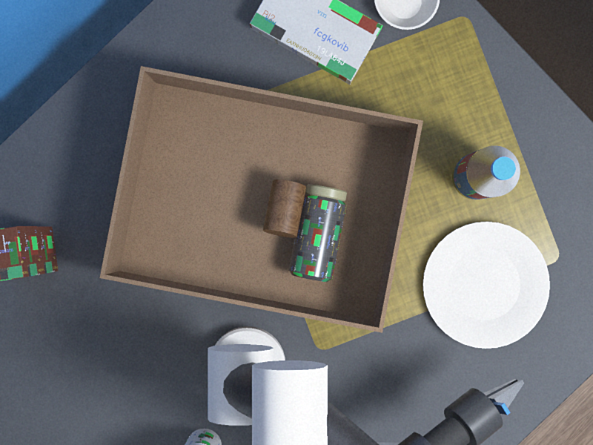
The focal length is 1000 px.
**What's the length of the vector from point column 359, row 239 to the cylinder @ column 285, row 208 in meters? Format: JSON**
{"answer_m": 0.14}

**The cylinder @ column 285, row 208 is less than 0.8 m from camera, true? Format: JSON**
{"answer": false}

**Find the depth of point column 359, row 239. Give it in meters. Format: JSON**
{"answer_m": 1.51}

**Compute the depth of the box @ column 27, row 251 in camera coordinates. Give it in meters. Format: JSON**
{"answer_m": 1.35}

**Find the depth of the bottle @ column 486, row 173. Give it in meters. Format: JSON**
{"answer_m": 1.33}

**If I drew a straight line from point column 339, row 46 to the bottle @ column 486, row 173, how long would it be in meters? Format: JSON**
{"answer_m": 0.31}

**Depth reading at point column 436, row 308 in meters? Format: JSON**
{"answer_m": 1.49}

